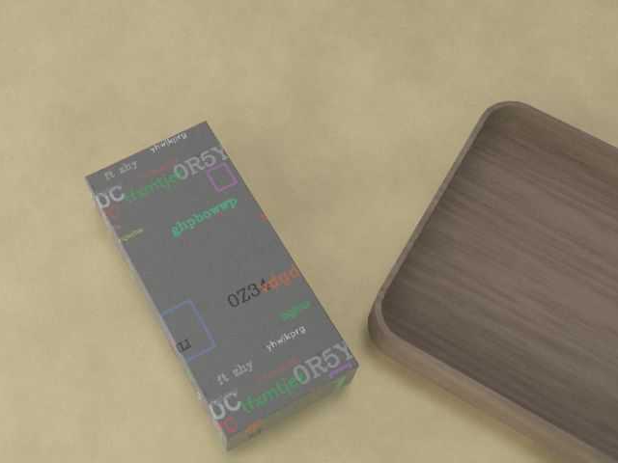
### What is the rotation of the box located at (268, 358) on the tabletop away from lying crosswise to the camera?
around 59 degrees

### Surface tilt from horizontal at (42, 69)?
around 0 degrees

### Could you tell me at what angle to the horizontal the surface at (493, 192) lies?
around 0 degrees

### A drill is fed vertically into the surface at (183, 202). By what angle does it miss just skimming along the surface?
around 90 degrees

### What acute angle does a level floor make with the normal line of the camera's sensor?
around 65 degrees

